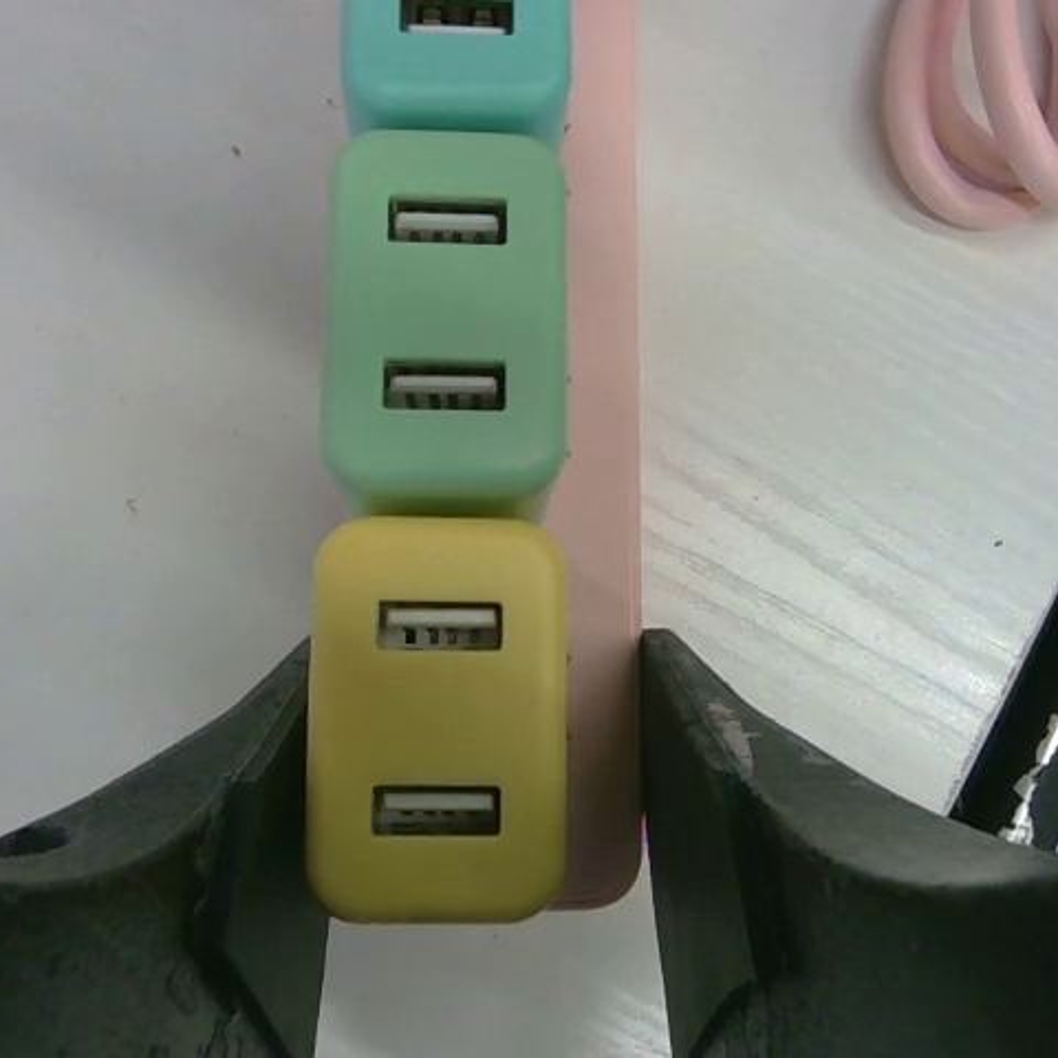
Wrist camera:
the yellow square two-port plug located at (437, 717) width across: 0.025 metres
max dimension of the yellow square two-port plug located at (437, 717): 0.039 metres
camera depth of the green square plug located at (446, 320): 0.098 metres
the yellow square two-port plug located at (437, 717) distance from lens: 0.093 metres
